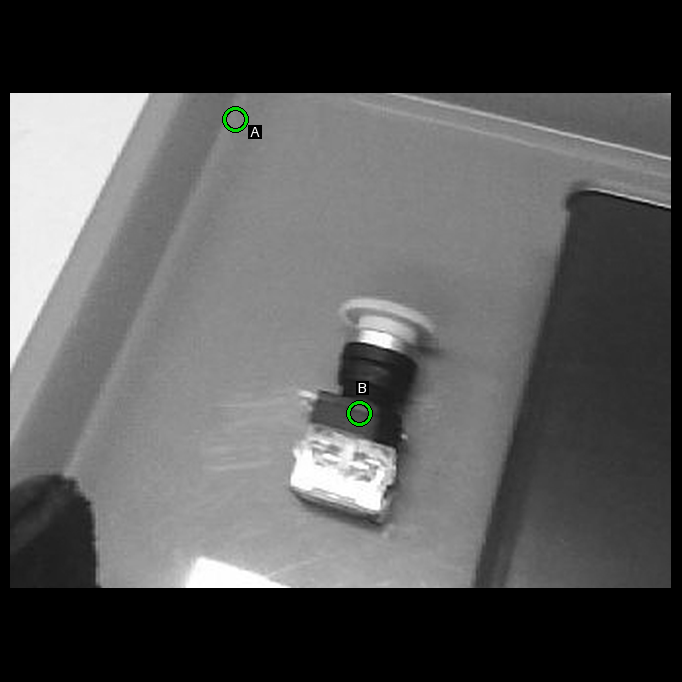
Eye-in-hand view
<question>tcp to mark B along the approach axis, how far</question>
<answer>0.213 meters.</answer>
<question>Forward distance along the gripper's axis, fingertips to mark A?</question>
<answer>0.346 meters.</answer>
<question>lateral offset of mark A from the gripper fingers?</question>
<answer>Left 0.074 meters.</answer>
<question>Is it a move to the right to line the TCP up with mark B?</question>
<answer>Nope.</answer>
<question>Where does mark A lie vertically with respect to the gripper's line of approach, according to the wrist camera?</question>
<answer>Up 0.001 meters.</answer>
